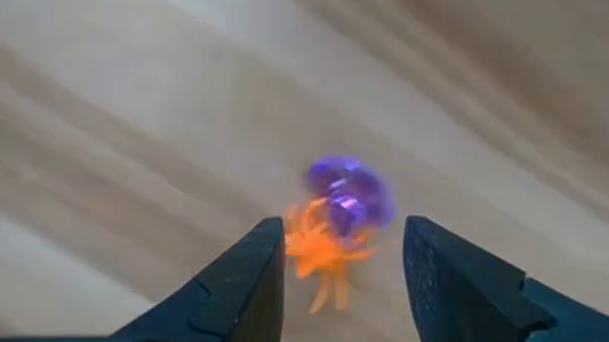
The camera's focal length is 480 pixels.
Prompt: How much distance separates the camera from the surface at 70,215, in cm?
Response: 14.6

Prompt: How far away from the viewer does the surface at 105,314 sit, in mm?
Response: 161

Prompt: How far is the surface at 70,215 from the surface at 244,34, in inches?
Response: 3.2

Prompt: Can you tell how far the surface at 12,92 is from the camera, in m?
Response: 0.131

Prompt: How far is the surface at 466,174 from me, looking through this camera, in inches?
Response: 4.6

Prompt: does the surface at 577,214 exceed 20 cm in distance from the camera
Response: no

